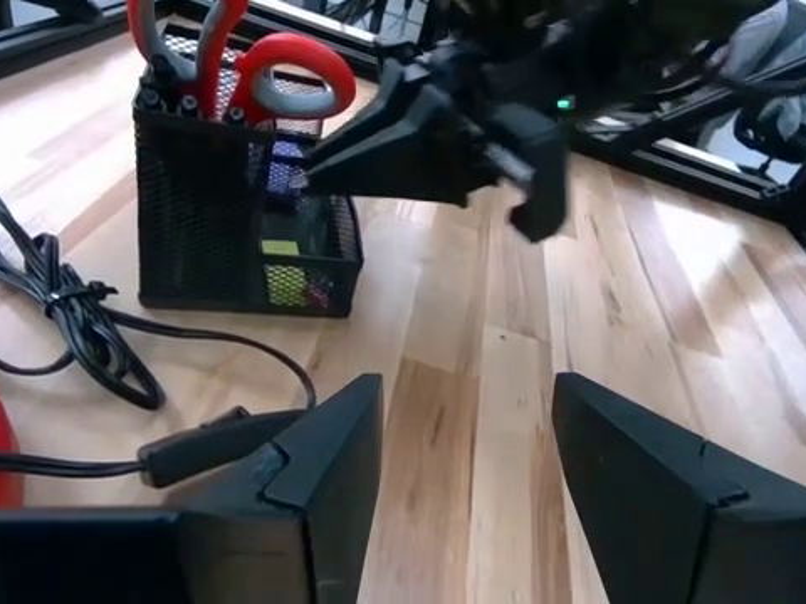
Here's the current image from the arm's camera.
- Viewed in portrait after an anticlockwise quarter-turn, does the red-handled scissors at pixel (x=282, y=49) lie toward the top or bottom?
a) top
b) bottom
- b)
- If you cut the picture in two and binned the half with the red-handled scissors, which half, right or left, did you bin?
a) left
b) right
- a)
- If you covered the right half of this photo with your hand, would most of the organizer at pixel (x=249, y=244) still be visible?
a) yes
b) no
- a)
